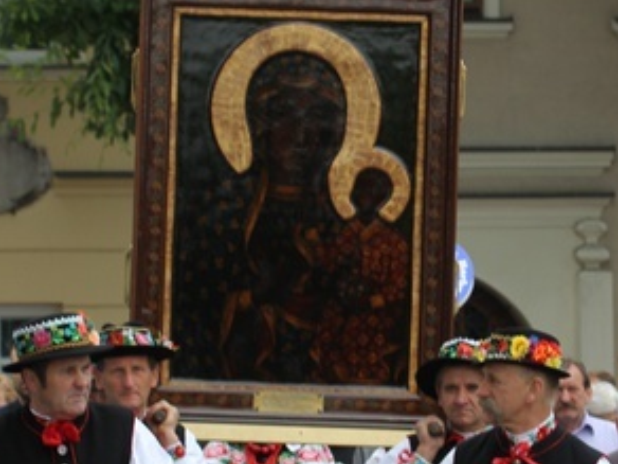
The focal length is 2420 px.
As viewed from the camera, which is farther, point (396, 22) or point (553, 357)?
point (396, 22)

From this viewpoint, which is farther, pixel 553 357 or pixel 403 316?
pixel 403 316

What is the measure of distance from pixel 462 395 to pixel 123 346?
131 centimetres

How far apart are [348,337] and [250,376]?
19.9 inches

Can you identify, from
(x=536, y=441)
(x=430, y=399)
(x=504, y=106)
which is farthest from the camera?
(x=504, y=106)

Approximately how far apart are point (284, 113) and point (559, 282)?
29.0 ft

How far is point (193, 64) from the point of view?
38.0ft

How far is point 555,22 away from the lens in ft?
66.7

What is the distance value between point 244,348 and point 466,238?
8.65 metres

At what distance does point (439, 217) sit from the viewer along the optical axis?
38.3ft

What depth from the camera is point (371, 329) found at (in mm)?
11696

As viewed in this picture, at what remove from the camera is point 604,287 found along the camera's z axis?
2007 centimetres

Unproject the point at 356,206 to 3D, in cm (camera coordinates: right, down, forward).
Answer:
(23, -12, 1172)

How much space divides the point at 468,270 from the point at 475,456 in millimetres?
7553

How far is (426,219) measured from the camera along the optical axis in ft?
38.3

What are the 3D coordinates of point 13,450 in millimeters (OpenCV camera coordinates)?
(-1043, 771, 8609)

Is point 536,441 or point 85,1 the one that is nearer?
point 536,441

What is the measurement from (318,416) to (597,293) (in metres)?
9.02

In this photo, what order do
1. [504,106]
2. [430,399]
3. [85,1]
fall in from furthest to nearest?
[504,106], [85,1], [430,399]

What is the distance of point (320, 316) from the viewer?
1175cm

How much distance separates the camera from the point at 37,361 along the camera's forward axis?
8.59m

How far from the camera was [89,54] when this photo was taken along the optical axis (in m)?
19.3

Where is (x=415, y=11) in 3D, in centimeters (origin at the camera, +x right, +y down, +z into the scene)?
(51, -106, 1162)
